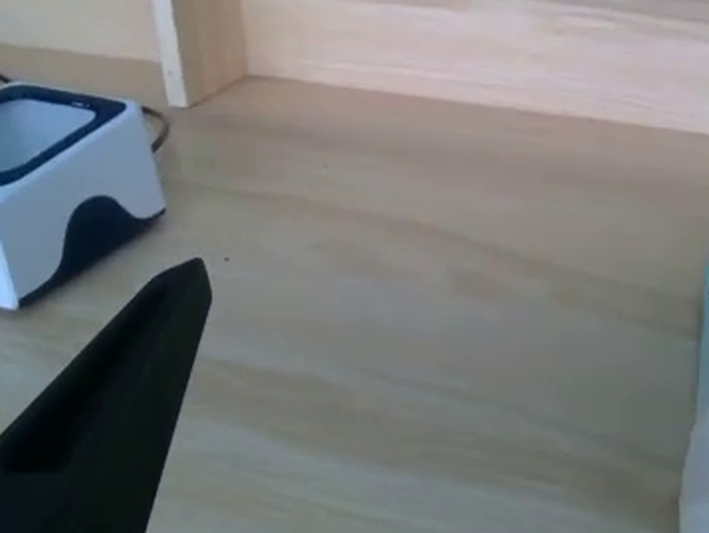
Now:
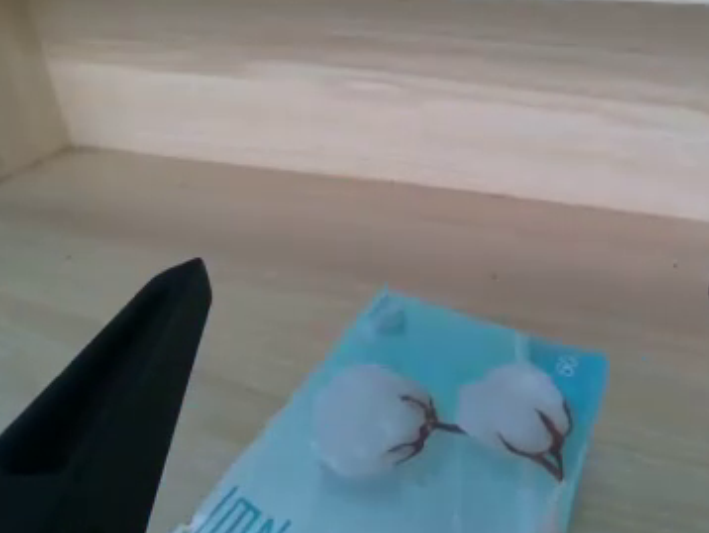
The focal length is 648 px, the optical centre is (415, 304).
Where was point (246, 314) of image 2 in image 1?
[541, 216]
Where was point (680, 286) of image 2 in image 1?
out of view
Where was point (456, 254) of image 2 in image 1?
[700, 176]
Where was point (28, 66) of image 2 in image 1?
out of view
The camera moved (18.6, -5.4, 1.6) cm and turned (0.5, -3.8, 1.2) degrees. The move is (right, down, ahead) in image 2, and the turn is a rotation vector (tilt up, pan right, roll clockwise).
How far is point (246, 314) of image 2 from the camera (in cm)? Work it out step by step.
In image 1: (541, 216)
Lens distortion: small
Without the rotation = (541, 216) rotated by (-0.5, 3.8, -1.2) degrees = (584, 217)
Shift in x = 584 - 246 = 338 px
Pixels from centre = 584 - 415 = 169 px
Depth = (focal length × move right - pixels from centre × move ahead) / shift = (648 × 18.6 - 169 × 1.6) / 338 = (12052.8 - 270.4) / 338 = 11782.4 / 338 = 34.9 cm
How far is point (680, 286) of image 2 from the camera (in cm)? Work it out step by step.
In image 1: out of view, so can't triangulate
Depth by eye ≈ 35.0 cm
